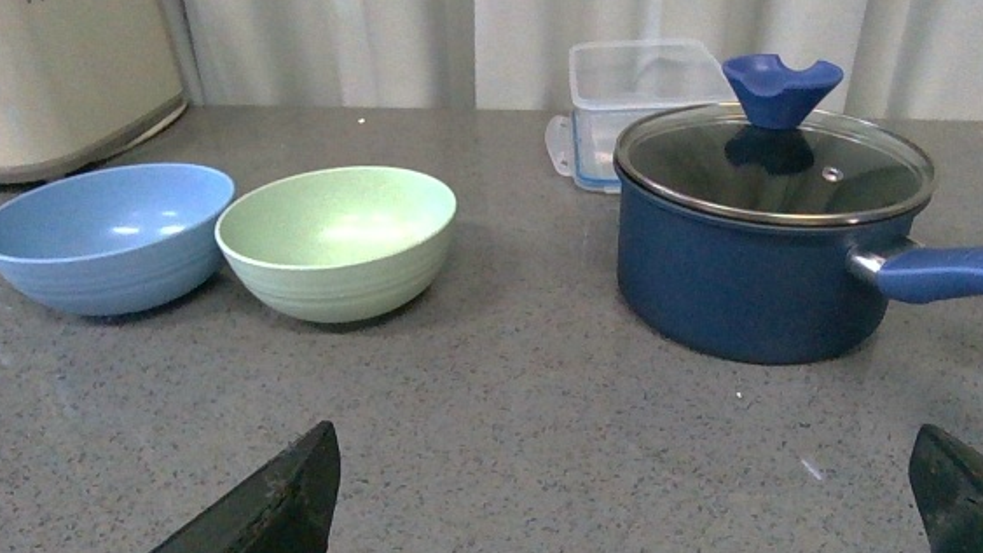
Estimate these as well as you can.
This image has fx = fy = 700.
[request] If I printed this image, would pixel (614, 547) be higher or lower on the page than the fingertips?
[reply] Pixel (614, 547) is lower in the image.
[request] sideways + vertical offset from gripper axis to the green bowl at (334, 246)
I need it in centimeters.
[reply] You'd move 15.0 centimeters to the left and 13.1 centimeters down.
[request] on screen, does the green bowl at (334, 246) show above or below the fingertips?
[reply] In the 2D image, the green bowl at (334, 246) is above the fingertips.
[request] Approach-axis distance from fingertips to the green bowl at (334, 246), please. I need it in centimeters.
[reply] Approx. 32.1 centimeters.
